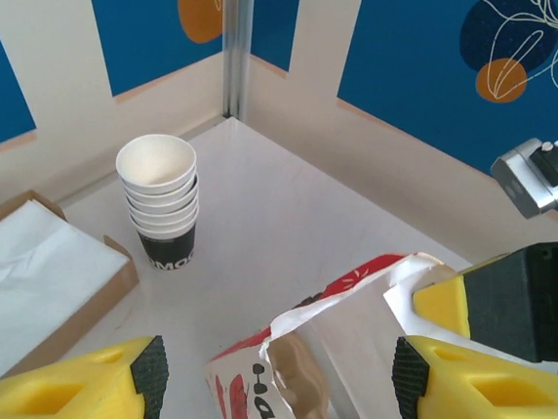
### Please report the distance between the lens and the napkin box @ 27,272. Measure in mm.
about 475 millimetres

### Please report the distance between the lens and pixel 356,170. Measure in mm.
about 746 millimetres

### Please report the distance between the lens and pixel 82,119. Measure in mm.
about 588 millimetres

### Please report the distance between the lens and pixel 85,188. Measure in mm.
about 652 millimetres

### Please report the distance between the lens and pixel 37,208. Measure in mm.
about 541 millimetres

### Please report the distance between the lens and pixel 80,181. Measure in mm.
about 646 millimetres

